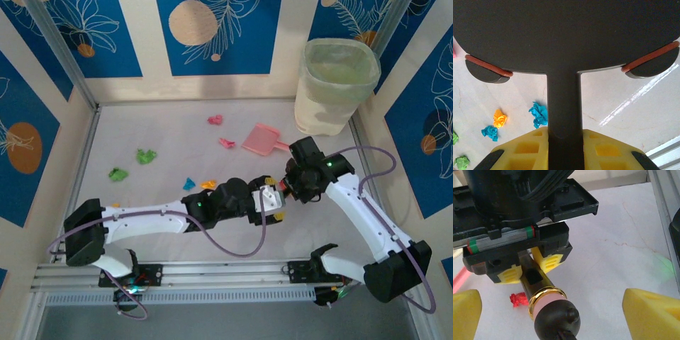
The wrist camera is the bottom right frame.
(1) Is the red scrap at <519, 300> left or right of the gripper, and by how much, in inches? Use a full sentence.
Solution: The side offset from the fingertips to the red scrap at <519, 300> works out to 2.3 in left.
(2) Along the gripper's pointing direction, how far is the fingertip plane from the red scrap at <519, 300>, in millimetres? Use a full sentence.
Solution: The red scrap at <519, 300> lies ahead of the gripper tips, along the gripper axis, by 176 mm.
